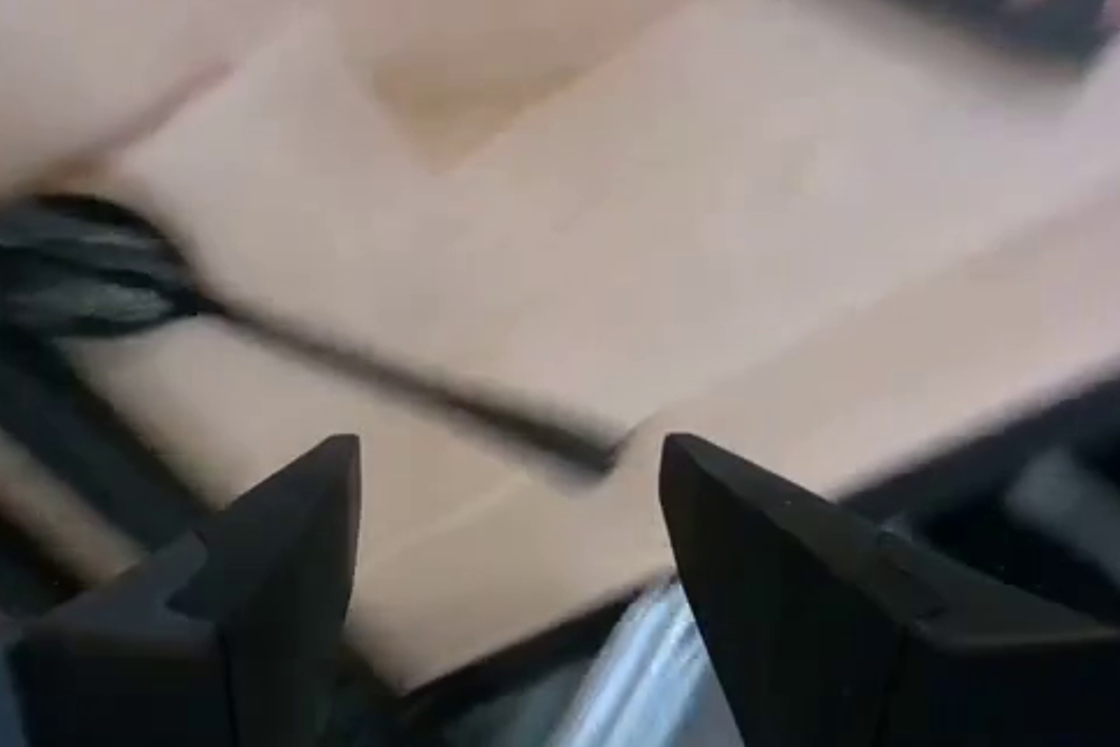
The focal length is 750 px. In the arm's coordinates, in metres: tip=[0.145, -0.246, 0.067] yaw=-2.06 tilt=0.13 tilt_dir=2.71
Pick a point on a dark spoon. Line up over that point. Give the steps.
Dark spoon: pixel (73, 267)
Spot straight below the gripper: (493, 269)
Offset right in the image ~ -0.096 m
Offset up in the image ~ 0.004 m
Image right, in the arm's axes = (cos(yaw), sin(yaw)) = (cos(-2.06), sin(-2.06)) = (-0.470, -0.883)
Image up, in the arm's axes = (-sin(yaw), cos(yaw)) = (0.883, -0.470)
Move = offset right * image right + offset up * image up = -0.096 * (-0.470, -0.883) + 0.004 * (0.883, -0.470) = (0.049, 0.083) m
Target = tip + move = (0.145, -0.246) + (0.049, 0.083) = (0.194, -0.163) m
Length of the move = sqrt(0.049**2 + 0.083**2) = 0.096 m
Lined up before moving (within 0.02 m)? 0.096 >= 0.02, so no
